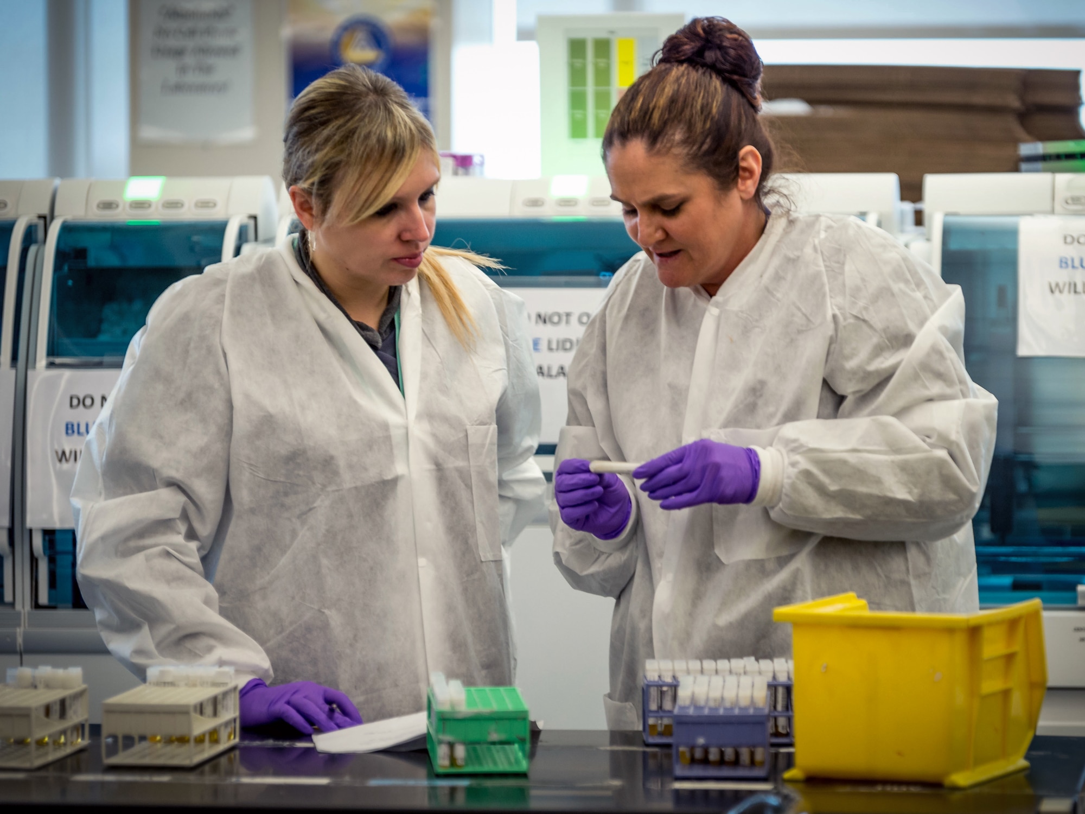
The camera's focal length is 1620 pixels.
- the purple nitrile glove at column 701, row 475–the woman with dark hair at column 758, row 392 distance: 0.15 metres
- the yellow plastic bin camera depth: 1.47 metres
- farther object (pixel column 997, row 351 | the purple nitrile glove at column 701, row 475): pixel column 997, row 351
- camera range to the woman with dark hair at column 758, row 392: 1.81 metres
- farther object (the woman with blonde hair at column 321, row 446 | pixel column 117, row 242): pixel column 117, row 242
- depth at pixel column 234, row 228: 2.64 metres
- lens-to-pixel column 888, row 556 distance: 1.78 metres
